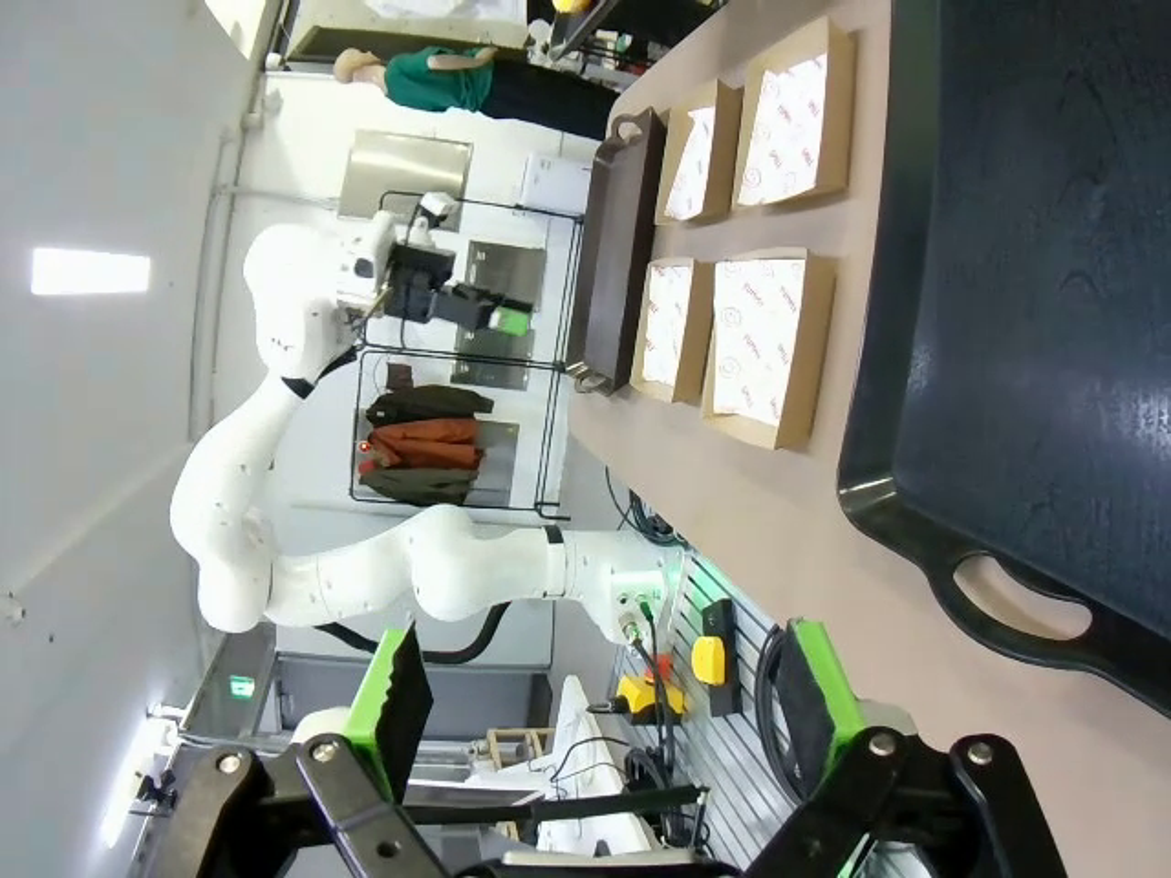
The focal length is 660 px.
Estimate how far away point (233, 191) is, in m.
3.696
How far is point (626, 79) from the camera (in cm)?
288.1
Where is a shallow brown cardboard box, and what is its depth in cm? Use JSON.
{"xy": [791, 434], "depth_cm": 46.6}
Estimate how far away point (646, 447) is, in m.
0.778
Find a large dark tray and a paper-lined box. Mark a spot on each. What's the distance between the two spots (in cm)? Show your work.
Large dark tray: pixel (1010, 425), depth ≈ 27.9 cm
Paper-lined box: pixel (677, 297), depth ≈ 65.9 cm
Gap in the image plane ≈ 18.7 cm
Depth gap = 65.9 - 27.9 = 38.0 cm
Distance = sqrt(gap in the image plane^2 + depth gap^2) = sqrt(18.7^2 + 38.0^2) = 42.4 cm
